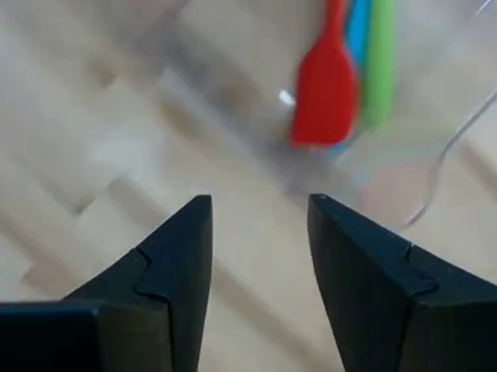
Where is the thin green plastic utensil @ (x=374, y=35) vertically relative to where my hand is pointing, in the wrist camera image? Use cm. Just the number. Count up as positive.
3.1

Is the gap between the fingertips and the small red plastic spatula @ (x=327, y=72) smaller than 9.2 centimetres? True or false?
False.

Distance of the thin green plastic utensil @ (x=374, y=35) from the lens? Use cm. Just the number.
25.9

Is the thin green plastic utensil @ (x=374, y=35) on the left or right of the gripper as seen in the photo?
right

